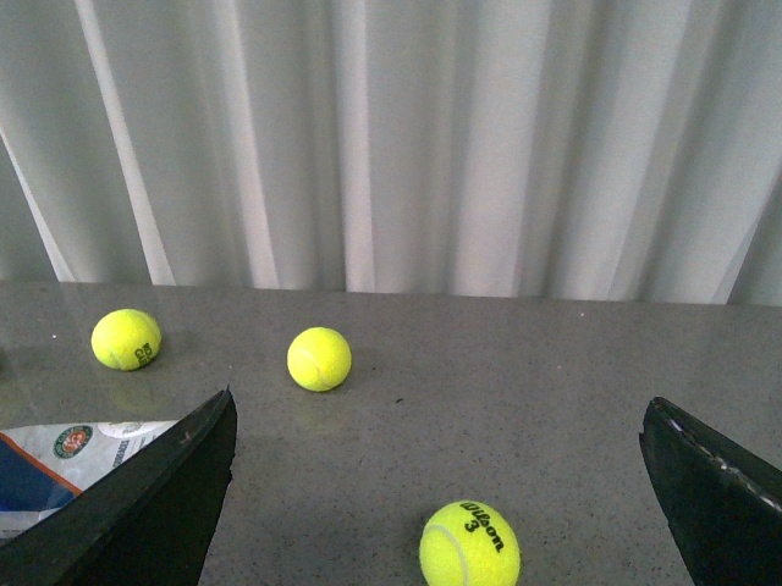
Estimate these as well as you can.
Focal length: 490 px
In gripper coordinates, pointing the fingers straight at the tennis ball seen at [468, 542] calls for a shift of 42 millimetres right and 226 millimetres down.
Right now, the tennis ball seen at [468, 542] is 258 millimetres from the gripper tips.
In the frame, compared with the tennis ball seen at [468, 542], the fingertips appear higher.
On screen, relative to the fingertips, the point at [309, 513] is lower.
